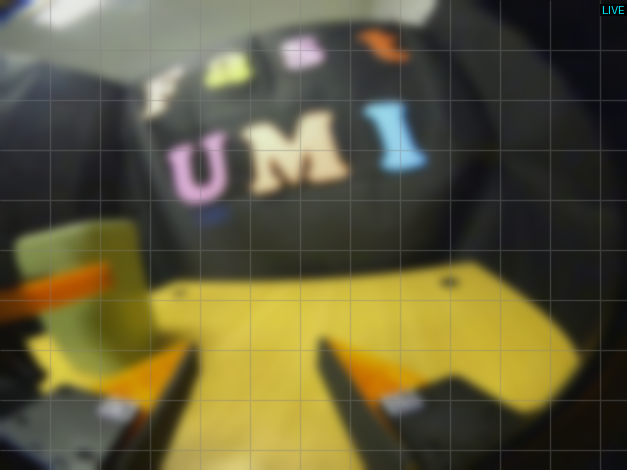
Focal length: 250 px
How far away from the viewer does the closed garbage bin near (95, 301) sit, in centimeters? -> I'd say 24.0cm.
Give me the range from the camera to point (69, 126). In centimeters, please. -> I'd estimate 63.1cm.
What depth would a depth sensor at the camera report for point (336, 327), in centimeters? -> Depth: 47.6cm.
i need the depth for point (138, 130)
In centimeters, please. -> About 86.7cm from the camera.
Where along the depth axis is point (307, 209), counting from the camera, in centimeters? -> The camera is 86.1cm from point (307, 209).
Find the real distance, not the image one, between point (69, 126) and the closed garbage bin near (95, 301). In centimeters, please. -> I'd say 112.8cm.
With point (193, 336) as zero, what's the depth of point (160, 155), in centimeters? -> Around 45.3cm deeper.
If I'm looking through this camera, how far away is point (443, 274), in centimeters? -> Maybe 70.5cm.
